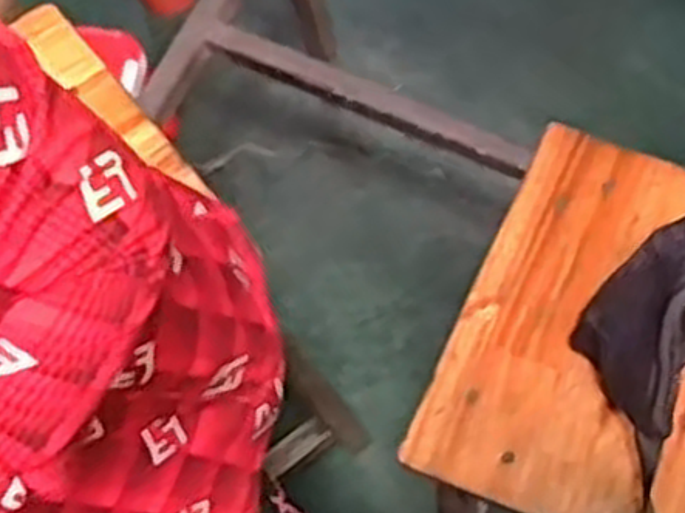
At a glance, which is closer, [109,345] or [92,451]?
[109,345]

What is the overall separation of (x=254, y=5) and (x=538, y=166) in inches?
38.05

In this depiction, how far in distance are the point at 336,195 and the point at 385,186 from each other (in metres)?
0.070

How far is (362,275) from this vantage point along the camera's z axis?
1537mm

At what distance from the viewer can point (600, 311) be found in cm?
73.2

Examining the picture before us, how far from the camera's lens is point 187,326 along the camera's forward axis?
2.360 feet

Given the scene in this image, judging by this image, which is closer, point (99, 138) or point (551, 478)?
point (99, 138)

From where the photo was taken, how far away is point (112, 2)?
5.765 feet

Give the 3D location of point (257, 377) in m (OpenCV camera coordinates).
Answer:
(-0.057, 0.086, 0.800)

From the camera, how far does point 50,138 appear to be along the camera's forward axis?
475 millimetres

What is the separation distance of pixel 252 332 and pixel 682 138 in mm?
1023

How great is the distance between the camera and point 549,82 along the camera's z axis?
1702 mm

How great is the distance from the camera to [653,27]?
65.79 inches

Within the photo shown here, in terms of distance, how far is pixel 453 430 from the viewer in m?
0.786

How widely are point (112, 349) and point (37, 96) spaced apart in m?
0.111

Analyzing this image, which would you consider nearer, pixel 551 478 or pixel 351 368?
pixel 551 478

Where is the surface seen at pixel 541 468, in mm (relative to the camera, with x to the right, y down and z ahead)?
(140, 150, 767)

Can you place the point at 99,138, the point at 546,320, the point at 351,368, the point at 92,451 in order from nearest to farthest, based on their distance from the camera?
1. the point at 99,138
2. the point at 92,451
3. the point at 546,320
4. the point at 351,368

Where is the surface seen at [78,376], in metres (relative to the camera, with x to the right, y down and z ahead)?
(-0.110, 0.052, 0.501)

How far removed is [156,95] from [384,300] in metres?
0.405

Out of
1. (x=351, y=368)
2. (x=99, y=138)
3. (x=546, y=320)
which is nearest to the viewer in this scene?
(x=99, y=138)

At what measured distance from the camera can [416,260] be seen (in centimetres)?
155.2

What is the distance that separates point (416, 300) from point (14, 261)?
1.087 m
